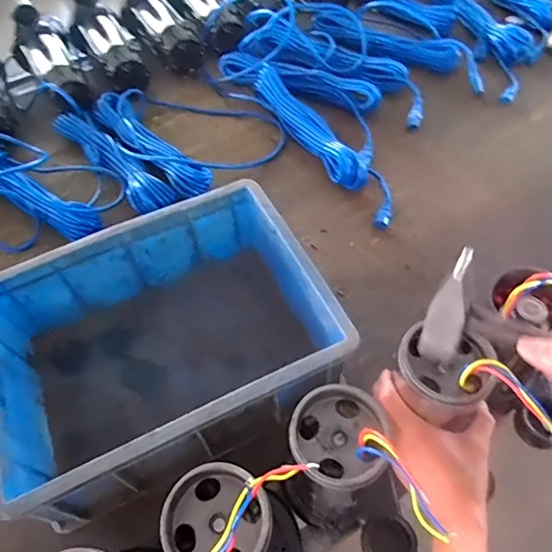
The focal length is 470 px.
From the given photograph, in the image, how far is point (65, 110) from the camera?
0.948m

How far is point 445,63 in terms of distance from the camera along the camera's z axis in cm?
104.1

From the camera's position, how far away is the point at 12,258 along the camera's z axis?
0.816m

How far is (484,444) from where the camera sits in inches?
18.81

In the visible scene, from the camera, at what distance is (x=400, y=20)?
3.735 ft

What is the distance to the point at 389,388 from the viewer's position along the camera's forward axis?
0.508 meters

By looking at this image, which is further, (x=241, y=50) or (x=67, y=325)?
(x=241, y=50)

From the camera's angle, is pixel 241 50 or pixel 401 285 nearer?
pixel 401 285

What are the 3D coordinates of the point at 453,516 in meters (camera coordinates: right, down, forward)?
(0.159, 0.215, 0.436)

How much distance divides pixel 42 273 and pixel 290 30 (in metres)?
0.728

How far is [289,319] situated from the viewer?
67.1 cm

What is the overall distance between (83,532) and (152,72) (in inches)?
35.25

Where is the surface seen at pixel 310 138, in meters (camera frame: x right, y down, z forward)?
(0.066, -0.260, 0.893)

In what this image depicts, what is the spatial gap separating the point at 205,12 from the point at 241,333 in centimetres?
86.2

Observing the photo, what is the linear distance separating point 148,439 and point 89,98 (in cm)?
78.5

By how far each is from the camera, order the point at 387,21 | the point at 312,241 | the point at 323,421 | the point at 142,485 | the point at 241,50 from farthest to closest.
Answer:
the point at 387,21 > the point at 241,50 > the point at 312,241 > the point at 142,485 > the point at 323,421

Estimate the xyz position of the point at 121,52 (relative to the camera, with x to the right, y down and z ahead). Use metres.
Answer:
(-0.334, -0.483, 1.001)

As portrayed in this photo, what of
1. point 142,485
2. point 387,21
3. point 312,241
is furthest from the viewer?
point 387,21

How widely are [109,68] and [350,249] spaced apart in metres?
0.663

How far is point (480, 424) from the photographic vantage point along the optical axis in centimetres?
49.0

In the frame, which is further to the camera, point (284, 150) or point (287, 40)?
point (287, 40)

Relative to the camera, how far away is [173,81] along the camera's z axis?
1.058 metres

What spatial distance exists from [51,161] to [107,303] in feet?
1.280
